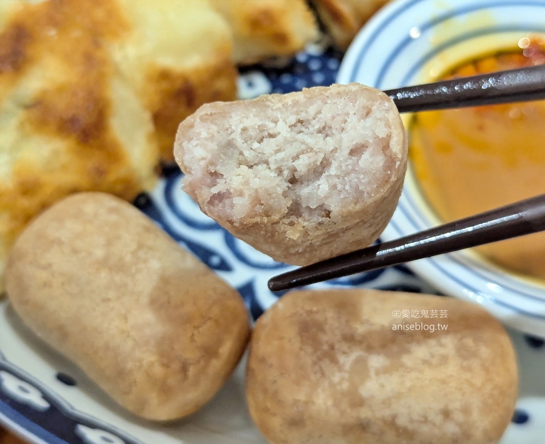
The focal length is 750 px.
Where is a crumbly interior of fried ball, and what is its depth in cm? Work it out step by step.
Location: (290, 156)
Endpoints: (187, 171), (388, 141)
Size in the image = √((388 - 187)² + (171 - 141)²) = 203 px
Actual size ≈ 2.9 cm
Distance = focal length × actual size / size in the image = 750 × 2.9 / 203 = 10.7 cm
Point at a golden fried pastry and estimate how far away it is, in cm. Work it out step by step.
Location: (127, 305)
Endpoints: (29, 226), (223, 382)
Size in the image = √((223 - 29)² + (382 - 226)²) = 249 px
Actual size ≈ 4.5 cm
Distance = focal length × actual size / size in the image = 750 × 4.5 / 249 = 13.6 cm
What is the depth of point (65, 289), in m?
0.135
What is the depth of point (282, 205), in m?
0.105
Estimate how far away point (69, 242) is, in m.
0.139
